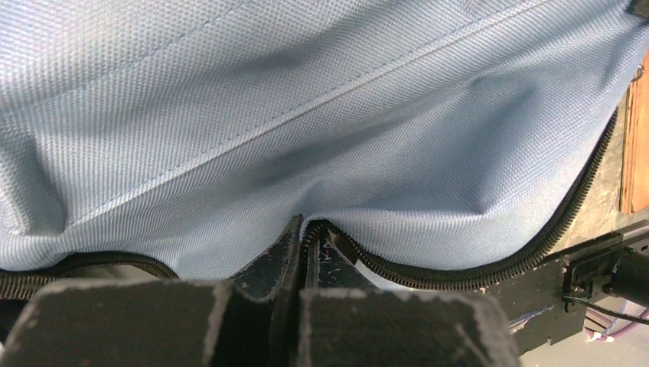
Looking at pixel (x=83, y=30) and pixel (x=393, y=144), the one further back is pixel (x=393, y=144).
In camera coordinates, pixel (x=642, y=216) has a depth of 45.5 cm.
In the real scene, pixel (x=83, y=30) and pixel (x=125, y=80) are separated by 1.8 cm, point to point.
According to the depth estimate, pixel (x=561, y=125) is 13.3 cm from the camera.
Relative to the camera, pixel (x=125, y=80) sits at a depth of 11.6 cm.
